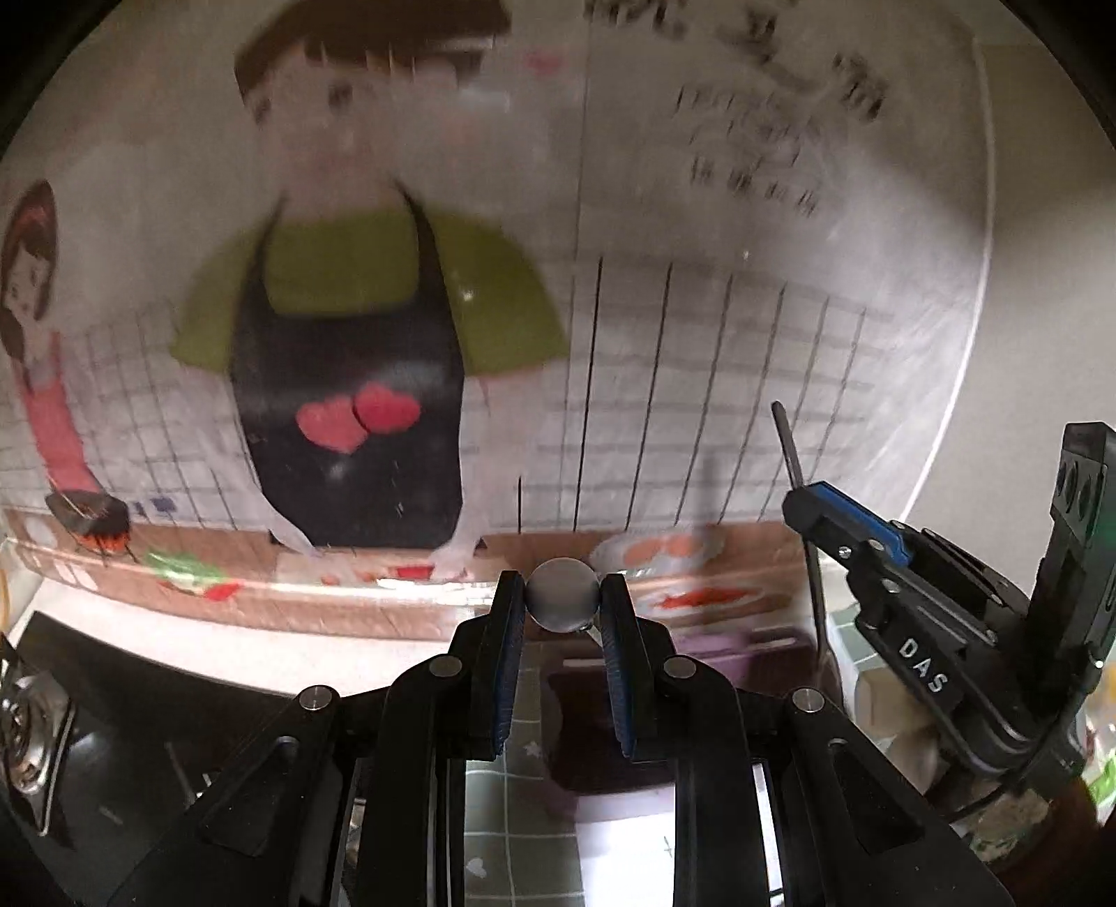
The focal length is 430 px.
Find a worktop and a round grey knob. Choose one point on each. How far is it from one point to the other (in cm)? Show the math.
Worktop: at (519, 823), depth ≈ 21.8 cm
Round grey knob: at (563, 603), depth ≈ 11.3 cm
Offset in the image plane ≈ 20.3 cm
Depth offset = 21.8 - 11.3 = 10.5 cm
Distance = √(offset in the image plane² + depth offset²) = √(20.3² + 10.5²) = 22.9 cm
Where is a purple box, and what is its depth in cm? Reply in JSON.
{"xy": [598, 726], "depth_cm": 21.6}
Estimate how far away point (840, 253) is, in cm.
22.0
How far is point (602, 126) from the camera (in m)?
0.174
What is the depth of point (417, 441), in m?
0.265
